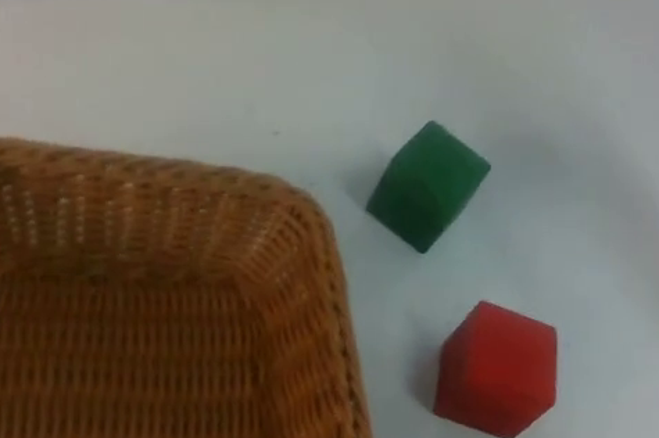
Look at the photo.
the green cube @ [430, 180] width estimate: 67 millimeters
